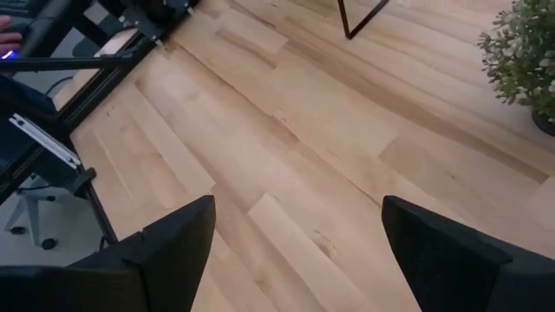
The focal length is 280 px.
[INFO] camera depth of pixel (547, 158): 306 millimetres.
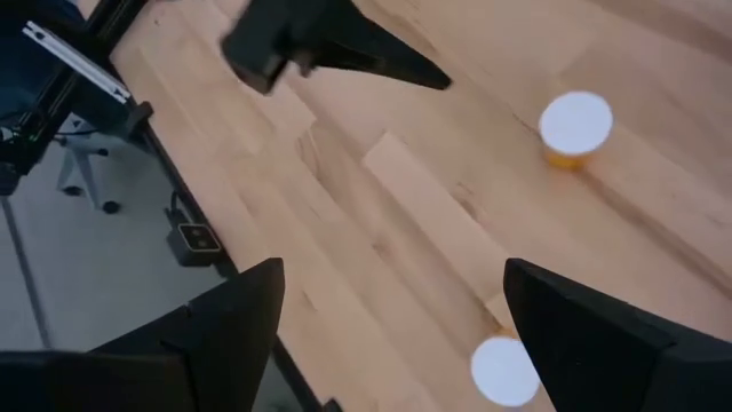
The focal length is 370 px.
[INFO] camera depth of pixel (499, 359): 257 millimetres.
